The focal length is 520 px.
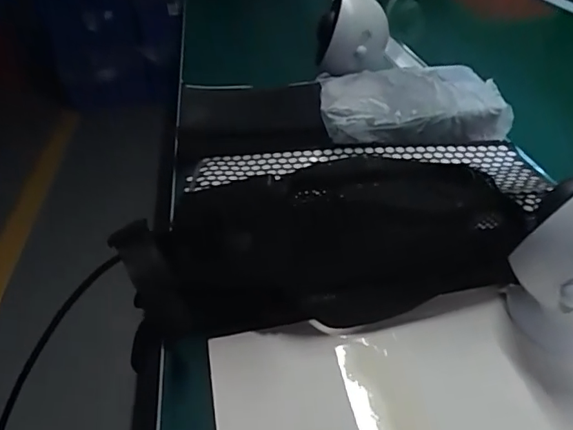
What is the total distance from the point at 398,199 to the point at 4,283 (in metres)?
2.095

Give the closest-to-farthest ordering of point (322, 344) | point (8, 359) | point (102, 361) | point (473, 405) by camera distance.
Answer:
1. point (473, 405)
2. point (322, 344)
3. point (102, 361)
4. point (8, 359)

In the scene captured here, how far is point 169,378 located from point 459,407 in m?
0.199

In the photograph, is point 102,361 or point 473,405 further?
point 102,361

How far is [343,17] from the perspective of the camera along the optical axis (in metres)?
0.677

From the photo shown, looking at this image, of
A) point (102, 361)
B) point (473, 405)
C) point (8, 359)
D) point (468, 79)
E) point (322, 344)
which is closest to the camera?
point (473, 405)

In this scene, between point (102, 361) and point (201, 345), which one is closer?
point (201, 345)

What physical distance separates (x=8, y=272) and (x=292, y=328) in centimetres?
207.5

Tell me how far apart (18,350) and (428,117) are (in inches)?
79.31

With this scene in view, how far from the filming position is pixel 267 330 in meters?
0.388

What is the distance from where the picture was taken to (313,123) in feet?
1.964

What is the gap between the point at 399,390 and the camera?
0.345 meters

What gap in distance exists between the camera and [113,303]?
1.666ft

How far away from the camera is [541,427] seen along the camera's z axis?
0.324m

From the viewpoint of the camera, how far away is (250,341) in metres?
0.383

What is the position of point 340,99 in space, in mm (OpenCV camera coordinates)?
(60, -130, 575)

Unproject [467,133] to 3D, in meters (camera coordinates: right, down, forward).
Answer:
(0.208, -0.094, 0.587)

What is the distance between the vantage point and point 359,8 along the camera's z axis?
0.684 m

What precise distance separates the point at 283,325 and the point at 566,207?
20.9 cm

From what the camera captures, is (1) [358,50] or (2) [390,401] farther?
(1) [358,50]

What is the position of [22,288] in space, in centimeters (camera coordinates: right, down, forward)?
(-106.5, 29.5, 210.7)

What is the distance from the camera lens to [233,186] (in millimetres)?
387

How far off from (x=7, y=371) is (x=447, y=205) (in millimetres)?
2150
